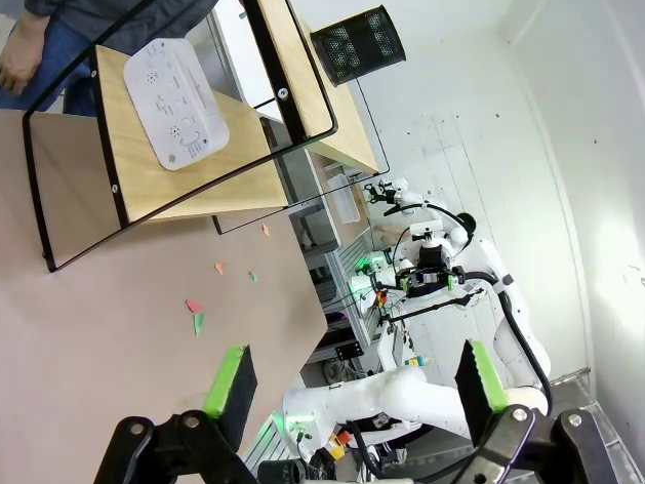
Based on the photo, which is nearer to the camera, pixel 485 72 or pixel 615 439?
pixel 615 439

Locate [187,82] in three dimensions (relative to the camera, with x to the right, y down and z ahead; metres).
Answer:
(-0.129, -0.153, 0.318)

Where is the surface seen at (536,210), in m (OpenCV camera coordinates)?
(2.065, -0.308, 3.172)

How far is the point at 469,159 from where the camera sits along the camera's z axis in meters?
3.323

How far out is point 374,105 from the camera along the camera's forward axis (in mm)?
3528

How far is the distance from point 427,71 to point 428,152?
0.820m

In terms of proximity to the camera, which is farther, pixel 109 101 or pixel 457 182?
pixel 457 182

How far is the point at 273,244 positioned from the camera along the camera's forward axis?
958 mm

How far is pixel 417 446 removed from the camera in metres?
3.471

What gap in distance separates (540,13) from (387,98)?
5.706ft

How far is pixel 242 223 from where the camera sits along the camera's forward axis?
0.841 m

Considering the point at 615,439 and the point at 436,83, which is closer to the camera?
the point at 615,439

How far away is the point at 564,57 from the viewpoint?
2.125 meters

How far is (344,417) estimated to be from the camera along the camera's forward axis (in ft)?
3.044

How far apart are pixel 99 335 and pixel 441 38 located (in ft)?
12.210

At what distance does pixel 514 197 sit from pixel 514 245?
0.469m

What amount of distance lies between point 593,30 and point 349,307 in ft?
7.768

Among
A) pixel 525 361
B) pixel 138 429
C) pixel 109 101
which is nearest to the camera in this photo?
pixel 138 429

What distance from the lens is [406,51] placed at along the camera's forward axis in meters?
3.321

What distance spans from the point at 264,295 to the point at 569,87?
110.78 inches

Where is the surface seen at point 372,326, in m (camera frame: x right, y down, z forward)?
(0.311, 0.522, 2.245)

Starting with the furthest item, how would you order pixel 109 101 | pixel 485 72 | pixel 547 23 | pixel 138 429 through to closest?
pixel 485 72 → pixel 547 23 → pixel 109 101 → pixel 138 429

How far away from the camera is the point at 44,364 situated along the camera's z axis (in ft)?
0.997
